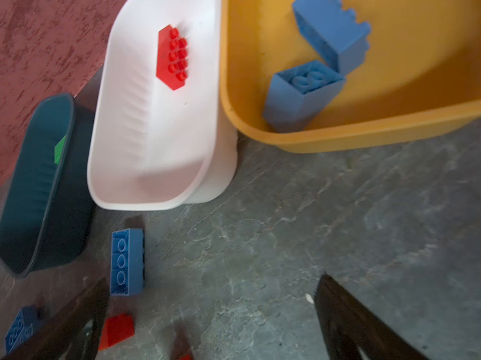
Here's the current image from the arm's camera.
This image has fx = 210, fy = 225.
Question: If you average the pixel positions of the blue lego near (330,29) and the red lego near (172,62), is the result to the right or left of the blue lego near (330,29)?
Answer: left

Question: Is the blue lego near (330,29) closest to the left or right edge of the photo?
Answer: right

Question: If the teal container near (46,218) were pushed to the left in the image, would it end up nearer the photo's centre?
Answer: no

